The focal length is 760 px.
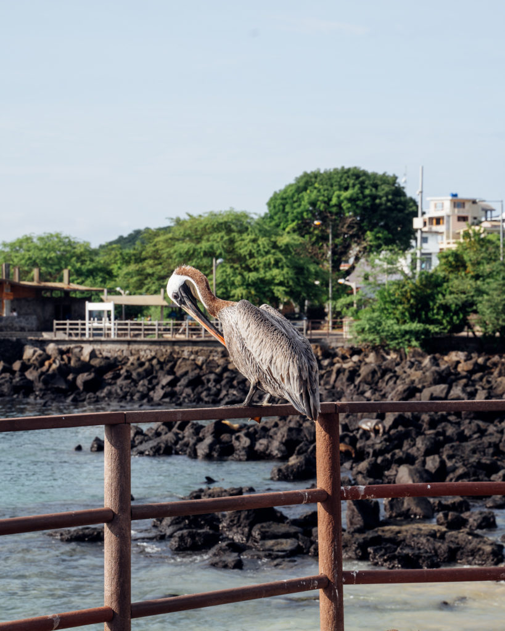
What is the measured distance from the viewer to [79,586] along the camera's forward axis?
10070mm

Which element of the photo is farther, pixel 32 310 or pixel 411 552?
pixel 32 310

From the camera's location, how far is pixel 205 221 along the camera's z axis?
47.0m

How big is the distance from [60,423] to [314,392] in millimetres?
1434

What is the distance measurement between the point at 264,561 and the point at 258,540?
2.83 feet

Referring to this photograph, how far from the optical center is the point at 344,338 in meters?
40.6

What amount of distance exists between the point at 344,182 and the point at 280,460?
4563 cm

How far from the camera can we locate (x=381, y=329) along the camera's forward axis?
37062 millimetres

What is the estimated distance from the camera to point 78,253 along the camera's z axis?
66.0m

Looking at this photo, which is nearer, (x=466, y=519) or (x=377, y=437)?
(x=466, y=519)

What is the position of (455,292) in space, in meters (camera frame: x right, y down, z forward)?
(10.01, -1.14, 37.34)

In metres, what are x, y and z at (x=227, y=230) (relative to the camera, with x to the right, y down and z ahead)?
(-1.53, -5.25, 47.03)

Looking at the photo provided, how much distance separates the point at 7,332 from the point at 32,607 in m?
37.0

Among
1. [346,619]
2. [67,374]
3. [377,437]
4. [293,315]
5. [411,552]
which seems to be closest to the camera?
[346,619]

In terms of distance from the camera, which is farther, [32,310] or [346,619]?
[32,310]

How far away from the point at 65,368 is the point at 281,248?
15.3 meters

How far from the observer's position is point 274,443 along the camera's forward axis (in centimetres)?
1955

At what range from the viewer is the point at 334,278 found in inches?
2128

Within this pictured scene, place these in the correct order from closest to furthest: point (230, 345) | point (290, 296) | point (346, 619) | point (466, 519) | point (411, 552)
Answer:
point (230, 345) → point (346, 619) → point (411, 552) → point (466, 519) → point (290, 296)

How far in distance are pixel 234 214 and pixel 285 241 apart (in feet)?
13.8

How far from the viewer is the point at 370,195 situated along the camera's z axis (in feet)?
201

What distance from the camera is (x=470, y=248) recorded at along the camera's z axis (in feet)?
137

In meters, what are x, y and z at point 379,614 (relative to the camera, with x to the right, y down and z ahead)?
(1.27, 2.98, 7.57)
